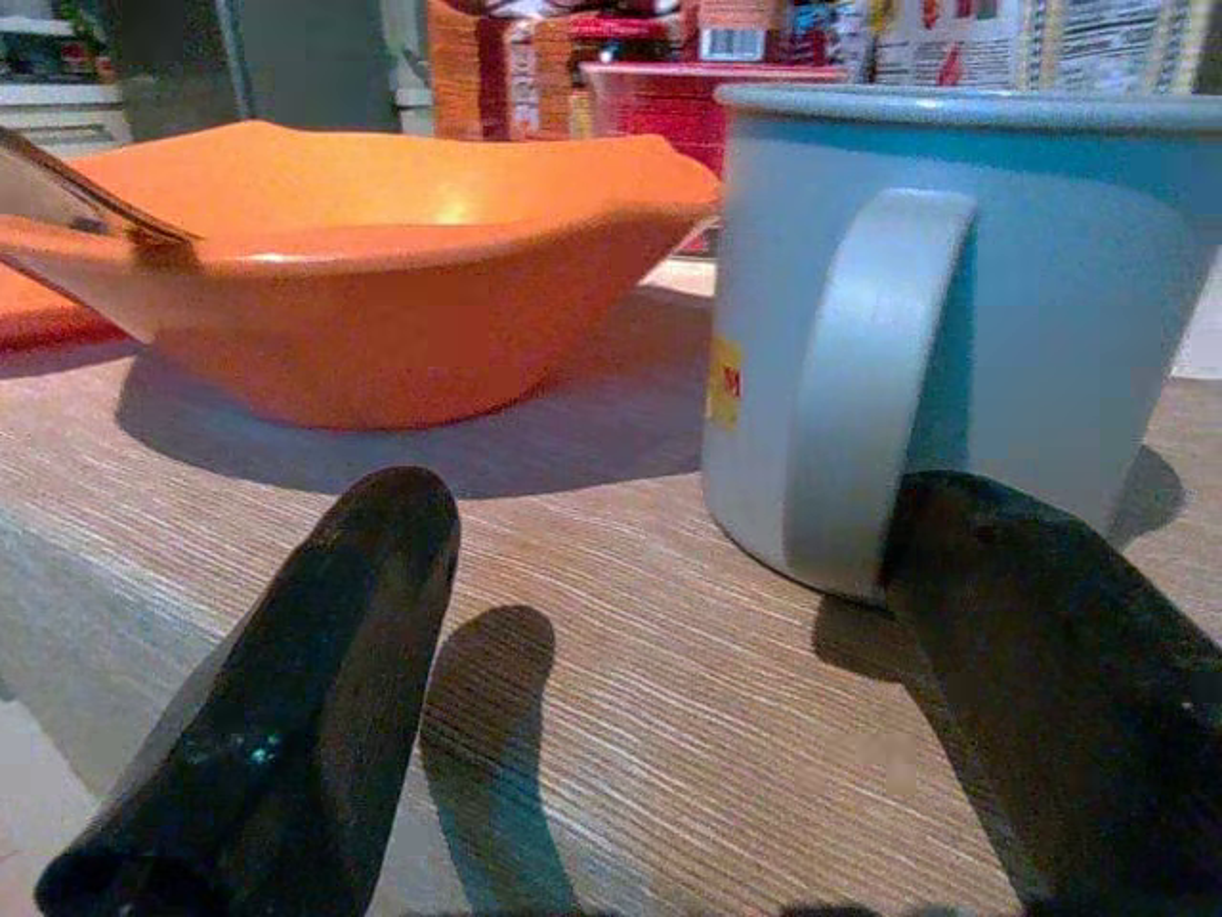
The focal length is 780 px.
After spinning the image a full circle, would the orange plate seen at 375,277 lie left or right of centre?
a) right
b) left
b)
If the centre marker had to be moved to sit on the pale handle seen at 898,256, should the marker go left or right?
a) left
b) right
b)
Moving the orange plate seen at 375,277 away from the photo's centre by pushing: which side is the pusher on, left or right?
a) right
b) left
a)
